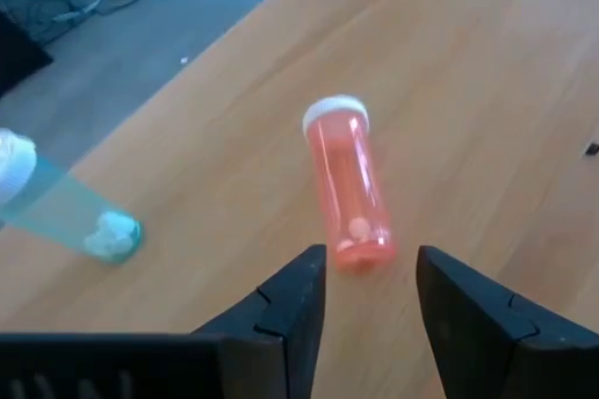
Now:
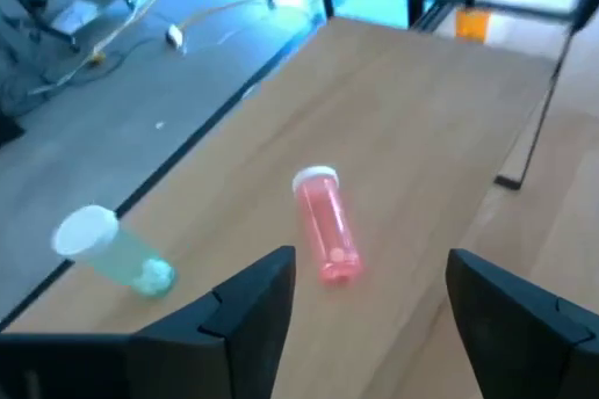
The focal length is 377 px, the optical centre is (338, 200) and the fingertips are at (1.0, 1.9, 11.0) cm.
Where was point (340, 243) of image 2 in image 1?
[364, 212]
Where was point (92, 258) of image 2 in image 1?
out of view
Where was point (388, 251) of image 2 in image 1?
[431, 226]
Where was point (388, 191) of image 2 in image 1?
[435, 141]
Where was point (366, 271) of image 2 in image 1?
[398, 255]
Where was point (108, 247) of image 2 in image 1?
[21, 196]
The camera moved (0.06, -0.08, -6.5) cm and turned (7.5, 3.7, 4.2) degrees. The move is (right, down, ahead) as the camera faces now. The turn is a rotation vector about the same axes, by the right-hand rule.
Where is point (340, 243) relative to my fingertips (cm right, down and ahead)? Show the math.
Same point in image 1: (364, 212)
Lens distortion: small
With the camera's turn undone = (364, 212) rotated by (-7.5, -3.7, -4.2) degrees = (342, 261)
Parallax in y = 261 - 243 = 18 px
Pixels from centre = 261 - 200 = 61 px
Depth = (focal length * move down - pixels from centre * move ahead) / parallax = (377 * (-0.08) - 61 * (-6.5)) / 18 = (-30.16 - (-396.5)) / 18 = 366.34 / 18 = 20.4 cm
Right of the camera = (x - centre x) * depth / focal length = (340 - 338) * 20.4 / 377 = 0.1 cm
Down from the camera = (y - centre y) * depth / focal length = (243 - 200) * 20.4 / 377 = 2.3 cm
From the fingertips = (right, down, depth) - fingertips = (0.1, 2.3, 20.4) - (1.0, 1.9, 11.0) = (-0.9, 0.4, 9.4) cm
If I closed now, would that point be between the fingertips? no
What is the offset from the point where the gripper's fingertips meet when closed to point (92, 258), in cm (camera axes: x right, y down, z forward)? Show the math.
Same point in image 1: out of view, so can't triangulate
Depth by eye ≈ 17.5 cm
Right of the camera ≈ -11.6 cm
Down from the camera ≈ 2.7 cm
From the fingertips = (right, down, depth) - fingertips = (-11.6, 2.7, 17.5) - (1.0, 1.9, 11.0) = (-12.6, 0.8, 6.5) cm
If I closed now, would that point be between the fingertips? no
